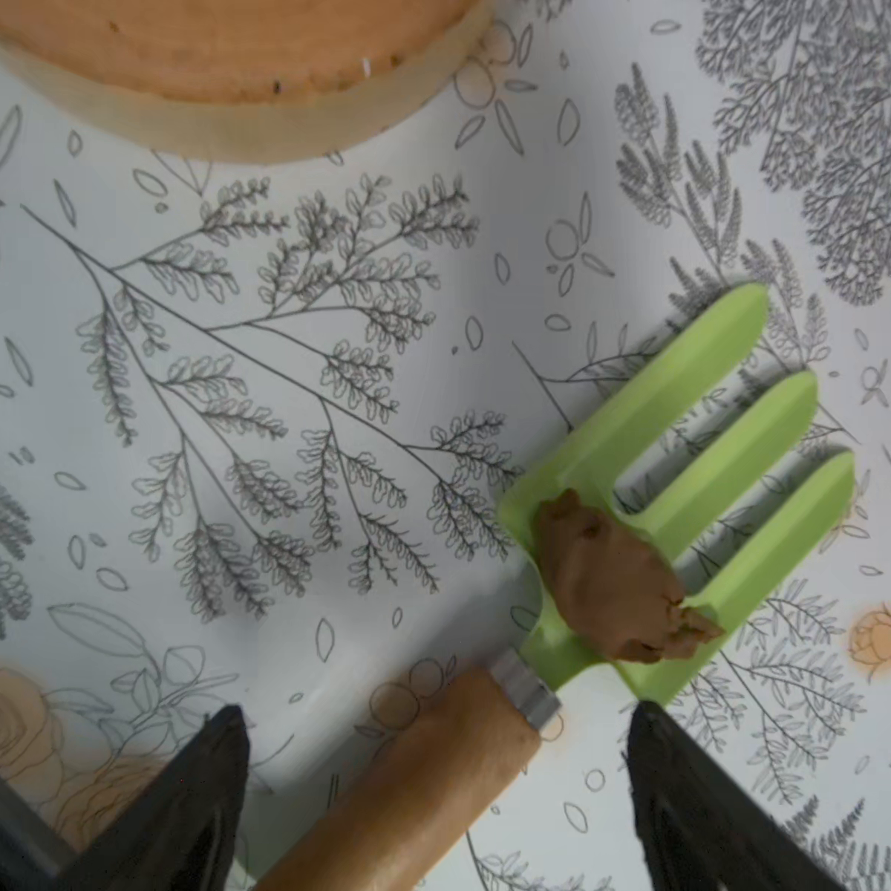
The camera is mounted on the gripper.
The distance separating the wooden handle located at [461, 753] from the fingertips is 2 centimetres.
